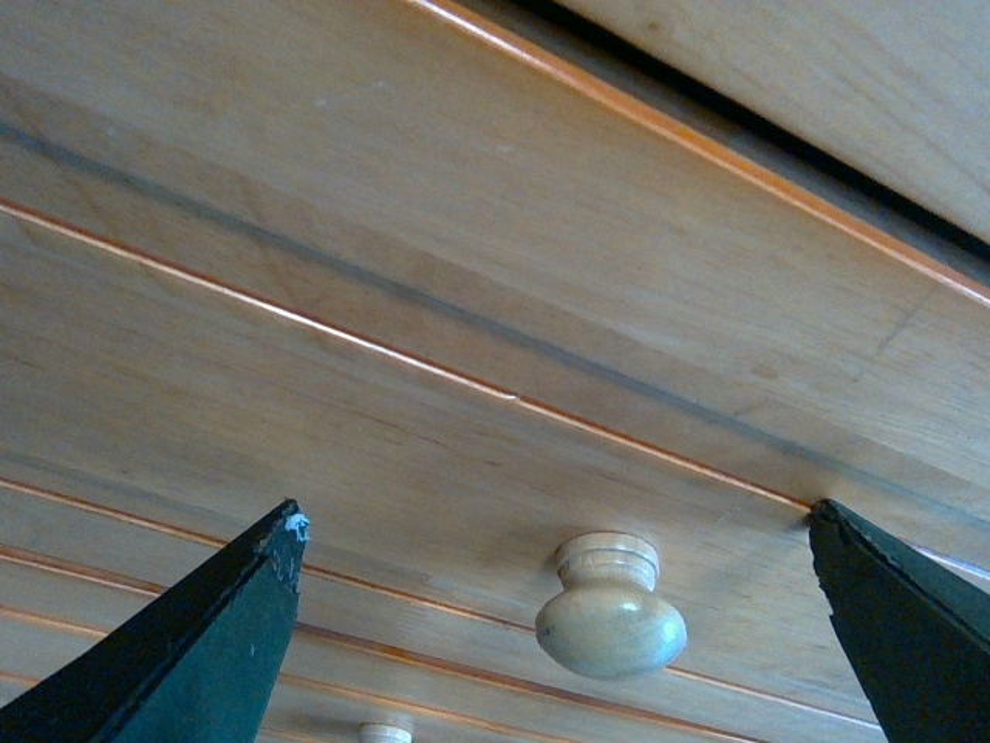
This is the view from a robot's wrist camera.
For the jaws to reach the drawer knob, they need to travel 0.4 in to the right, 0.5 in down and 0.4 in back.
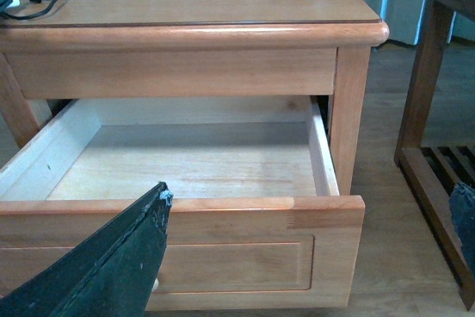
For the jaws to reach the drawer at column 240, row 251, they need to travel 1.5 in to the left, 7.1 in down and 4.7 in forward.
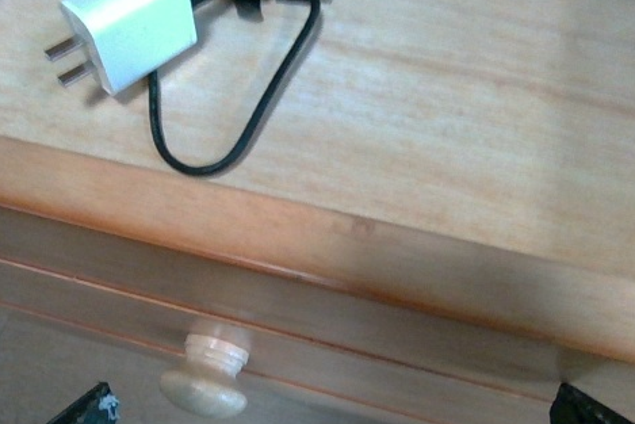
For the jaws to reach the charger at column 132, row 20, they need to travel 2.5 in to the left, 2.0 in up and 5.9 in forward.
